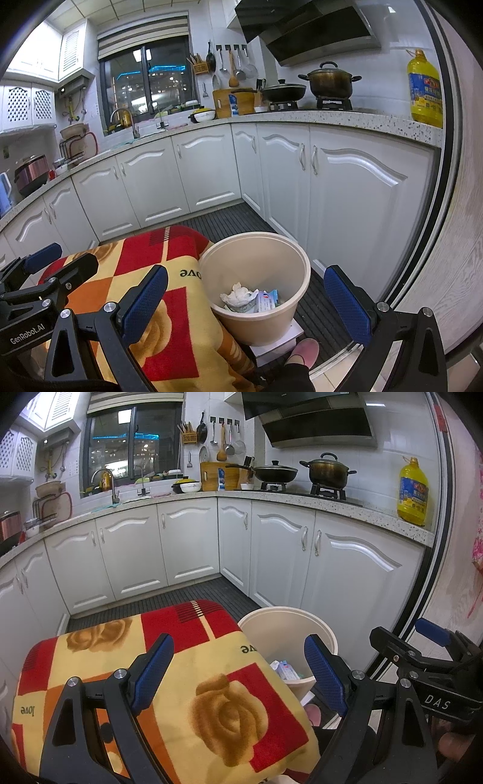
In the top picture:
<question>Let me check the distance from the surface at (309, 264) to the surface at (186, 339).</question>
<answer>29.8 cm</answer>
<question>which one closer to camera, the surface at (262, 370) or the surface at (161, 354)?</question>
<answer>the surface at (161, 354)</answer>
<question>How far is it from the surface at (161, 354) over to the surface at (224, 373)?</question>
<answer>9.4 cm</answer>
<question>Tell me the distance between the surface at (361, 316) and the surface at (297, 78).</question>
<answer>165.0 cm</answer>
<question>Can you tell how far the surface at (224, 373) is from the camera?</question>
<answer>19.7 cm</answer>
<question>Would you say the surface at (297, 78) or the surface at (309, 264) is farther from the camera?</question>
<answer>the surface at (297, 78)</answer>
